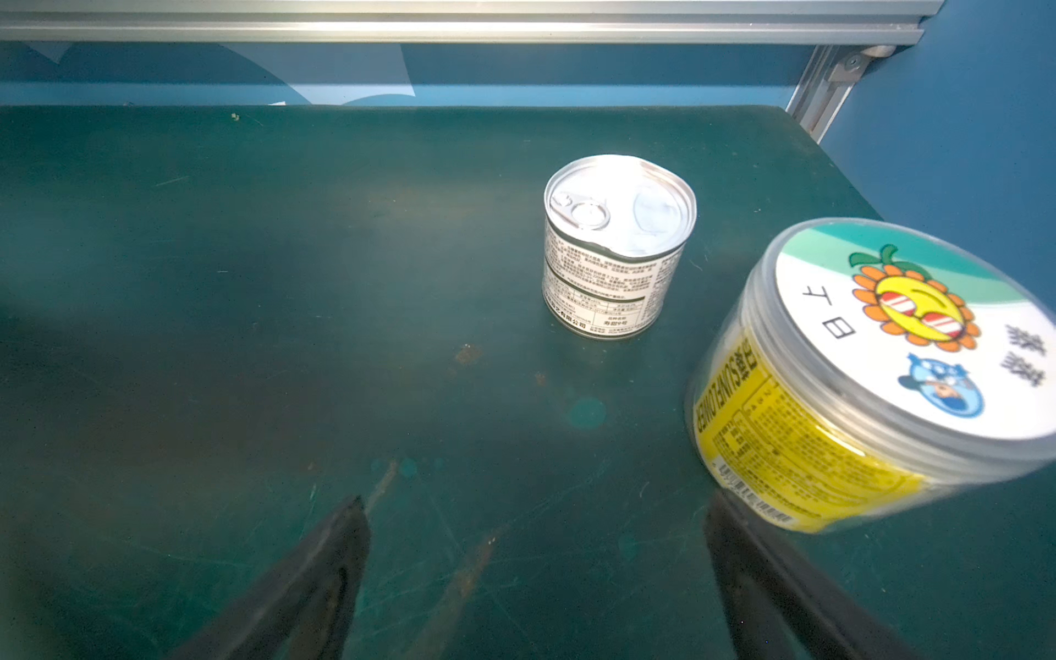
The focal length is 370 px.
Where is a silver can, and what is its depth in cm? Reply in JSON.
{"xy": [621, 207], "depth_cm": 19.3}
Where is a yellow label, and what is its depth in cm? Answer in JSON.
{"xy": [790, 466], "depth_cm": 13.8}
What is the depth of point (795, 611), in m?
0.064
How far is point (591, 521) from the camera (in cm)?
16.5
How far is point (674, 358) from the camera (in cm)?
21.2
